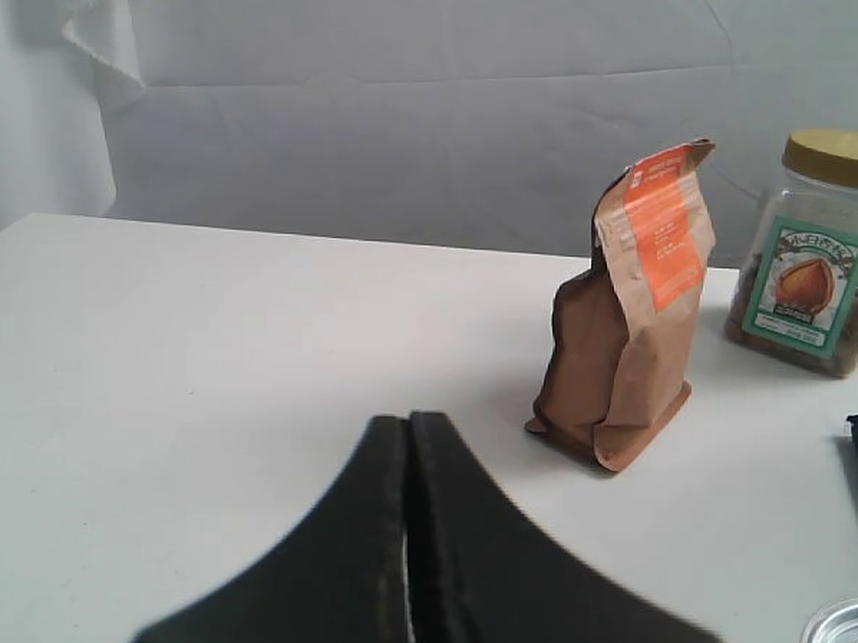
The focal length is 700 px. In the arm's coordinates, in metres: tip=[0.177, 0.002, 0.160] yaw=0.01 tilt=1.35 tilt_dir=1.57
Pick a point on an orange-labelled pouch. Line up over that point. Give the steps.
Orange-labelled pouch: at (627, 316)
Spot straight below the gripper: below the picture
Offset right in the picture ≈ 0.118 m
Offset up in the picture ≈ 0.215 m
Picture right, in the arm's axes = (cos(yaw), sin(yaw)) = (cos(0.01), sin(0.01)) = (1.000, 0.010)
Picture up, in the arm's axes = (-sin(yaw), cos(yaw)) = (-0.010, 1.000)
Move = offset right × picture right + offset up × picture up = 0.118 × (1.000, 0.010) + 0.215 × (-0.010, 1.000) = (0.116, 0.216) m
Goal = tip + move = (0.177, 0.002) + (0.116, 0.216) = (0.293, 0.218) m
Distance to move = √(0.116² + 0.216²) = 0.245 m
Lined up to begin with (within 0.02 m)? 0.245 ≥ 0.02, so no
